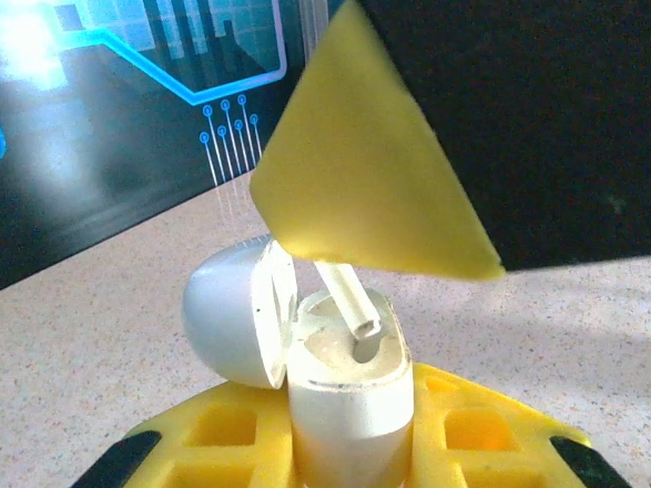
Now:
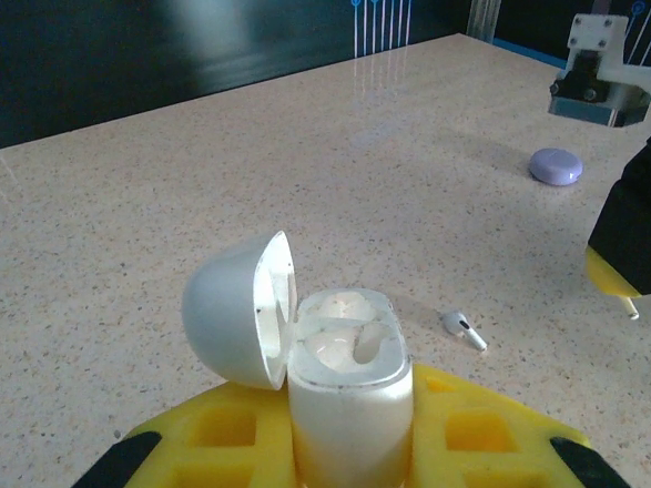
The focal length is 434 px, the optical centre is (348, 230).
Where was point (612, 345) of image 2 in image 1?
hidden
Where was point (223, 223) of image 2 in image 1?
[102, 398]
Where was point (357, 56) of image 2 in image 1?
[217, 184]
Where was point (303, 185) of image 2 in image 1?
[182, 333]
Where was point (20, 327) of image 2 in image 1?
out of view
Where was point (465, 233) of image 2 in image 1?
hidden
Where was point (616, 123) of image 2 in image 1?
moved
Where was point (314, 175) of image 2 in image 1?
hidden
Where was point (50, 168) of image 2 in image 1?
out of view
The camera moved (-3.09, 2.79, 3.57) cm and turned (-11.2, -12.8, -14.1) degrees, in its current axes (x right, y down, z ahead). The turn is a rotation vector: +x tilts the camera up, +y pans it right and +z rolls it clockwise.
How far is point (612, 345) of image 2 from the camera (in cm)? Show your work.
Match in image 1: hidden, so can't triangulate
Estimated depth ≈ 28.7 cm
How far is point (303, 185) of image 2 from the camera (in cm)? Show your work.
Match in image 1: (182, 333)
Lens distortion: small
Corrected for the turn = (182, 333) rotated by (11.2, 12.8, 14.1) degrees = (279, 215)
Shift in y = 215 − 185 = 30 px
Pixels from centre = 215 − 230 = -15 px
Depth = (focal length × move down − pixels from centre × move ahead) ÷ shift = (434 × 2.79 − (-15) × 3.57) ÷ 30 = (1210.86 − (-53.55)) ÷ 30 = 1264.41 ÷ 30 = 42.1 cm
